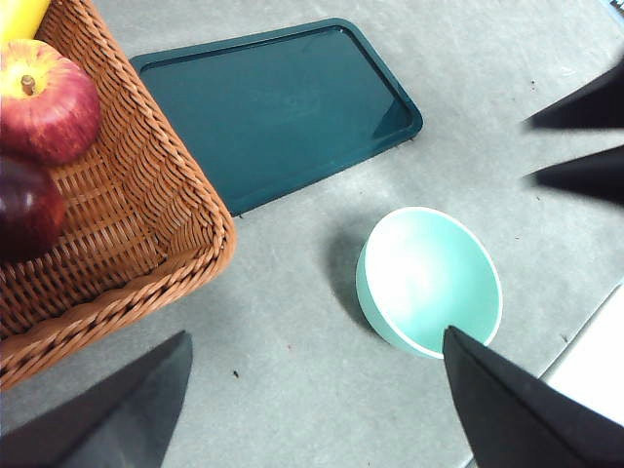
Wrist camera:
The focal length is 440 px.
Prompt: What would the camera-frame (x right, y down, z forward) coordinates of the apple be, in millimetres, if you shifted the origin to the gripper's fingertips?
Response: -160, -106, 134

